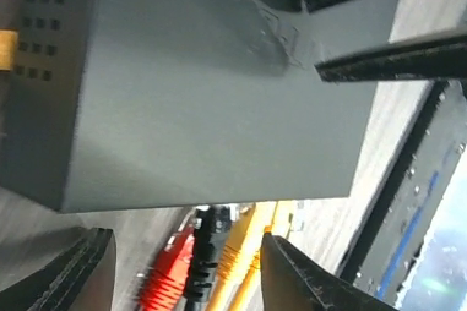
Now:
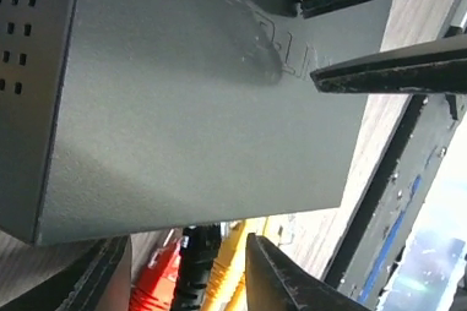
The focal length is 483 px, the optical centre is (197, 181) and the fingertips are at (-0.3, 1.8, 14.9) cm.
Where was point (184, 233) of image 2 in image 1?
[196, 216]
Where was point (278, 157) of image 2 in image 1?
[285, 144]
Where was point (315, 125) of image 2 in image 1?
[321, 115]
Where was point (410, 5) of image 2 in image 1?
[423, 1]
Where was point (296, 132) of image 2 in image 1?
[302, 121]
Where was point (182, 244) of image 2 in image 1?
[195, 226]
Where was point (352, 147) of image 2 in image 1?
[360, 137]
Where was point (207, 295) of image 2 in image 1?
[219, 277]
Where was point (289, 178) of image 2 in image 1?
[297, 164]
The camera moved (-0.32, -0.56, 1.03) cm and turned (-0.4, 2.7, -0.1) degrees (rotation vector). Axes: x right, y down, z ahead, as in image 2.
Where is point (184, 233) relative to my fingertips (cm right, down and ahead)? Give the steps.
In image 1: (196, 216)
Lens distortion: small
Without the rotation = (196, 216) rotated by (0.4, -2.7, 0.1) degrees = (173, 213)
Disparity in y = 213 - 233 = -20 px
Pixels from centre = 213 - 181 = 32 px
Depth = (focal length * move down - pixels from centre * move ahead) / disparity = (483 * (-0.56) - 32 * 1.03) / (-20) = (-270.48 - 32.96) / (-20) = -303.44 / (-20) = 15.2 cm
Right of the camera = (x - centre x) * depth / focal length = (184 - 197) * 15.2 / 483 = -0.4 cm
Down from the camera = (y - centre y) * depth / focal length = (233 - 181) * 15.2 / 483 = 1.6 cm
Offset = (right, down, depth) - fingertips = (-0.4, 1.6, 15.2) - (-0.3, 1.8, 14.9) = (-0.1, -0.2, 0.3) cm
Is that point where the fingertips would close? yes
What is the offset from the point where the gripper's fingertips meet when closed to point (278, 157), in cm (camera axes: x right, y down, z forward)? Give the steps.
In image 1: (285, 144)
Lens distortion: small
Without the rotation = (285, 144) rotated by (0.4, -2.7, 0.1) degrees = (262, 141)
Disparity in x = 262 - 278 = -16 px
Pixels from centre = 262 - 197 = 65 px
Depth = (focal length * move right - pixels from centre * move ahead) / disparity = (483 * (-0.32) - 65 * 1.03) / (-16) = (-154.56 - 66.95) / (-16) = -221.51 / (-16) = 13.8 cm
Right of the camera = (x - centre x) * depth / focal length = (278 - 197) * 13.8 / 483 = 2.3 cm
Down from the camera = (y - centre y) * depth / focal length = (157 - 181) * 13.8 / 483 = -0.7 cm
Offset = (right, down, depth) - fingertips = (2.3, -0.7, 13.8) - (-0.3, 1.8, 14.9) = (2.6, -2.5, -1.1) cm
Is that point where the fingertips would close? no
